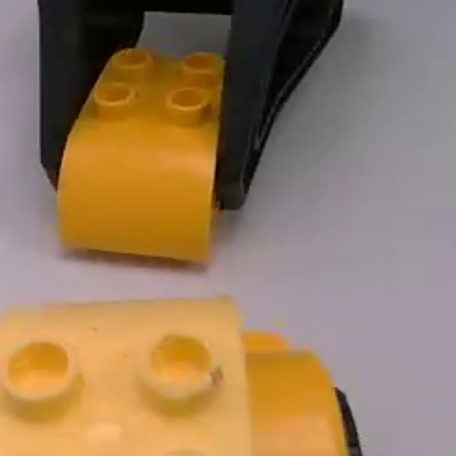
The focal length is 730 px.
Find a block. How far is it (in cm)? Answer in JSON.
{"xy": [142, 194], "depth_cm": 14.8}
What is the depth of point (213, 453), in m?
0.080
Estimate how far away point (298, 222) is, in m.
0.166
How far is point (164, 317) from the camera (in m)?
0.095
